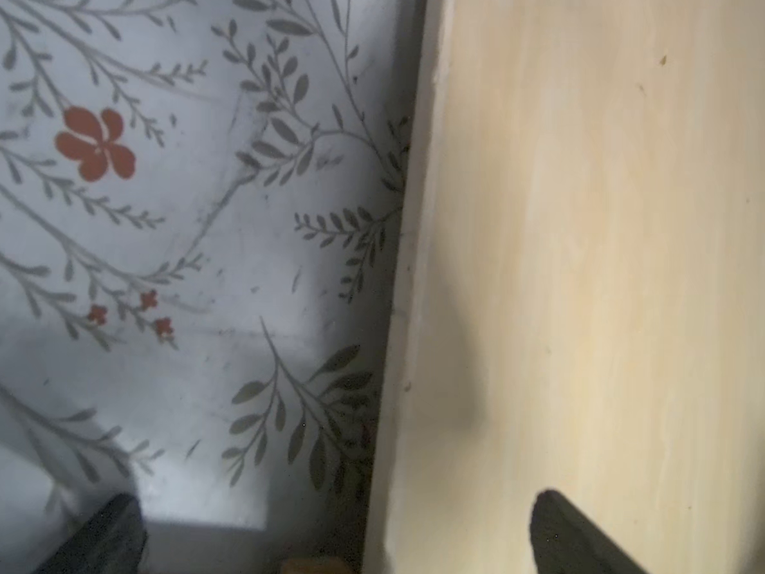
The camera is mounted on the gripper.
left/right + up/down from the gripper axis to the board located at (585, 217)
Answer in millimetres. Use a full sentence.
Aligning the claw with the board located at (585, 217) in the gripper's frame takes 81 mm right and 39 mm up.
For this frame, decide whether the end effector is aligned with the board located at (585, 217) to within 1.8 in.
No
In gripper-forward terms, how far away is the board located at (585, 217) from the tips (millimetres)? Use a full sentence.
Counting only the direction the gripper points, the board located at (585, 217) is ahead of the jaw tips by 69 mm.
